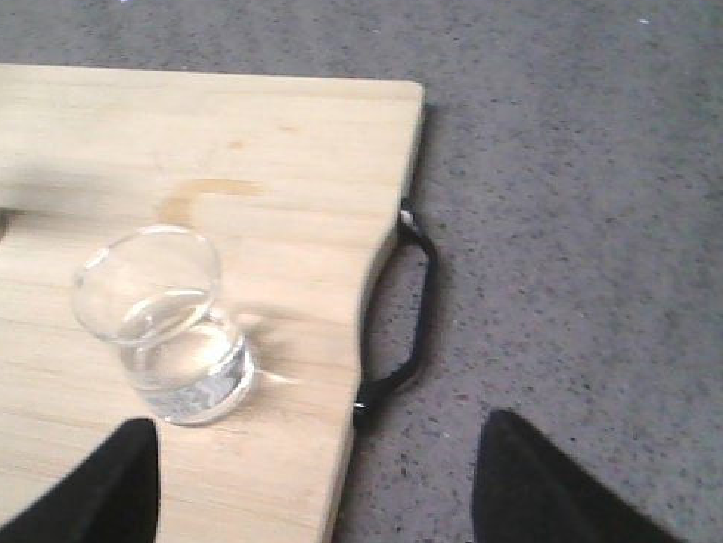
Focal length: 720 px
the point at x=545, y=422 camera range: 27.2 cm
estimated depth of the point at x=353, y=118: 36.7 cm
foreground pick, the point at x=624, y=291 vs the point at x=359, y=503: the point at x=359, y=503
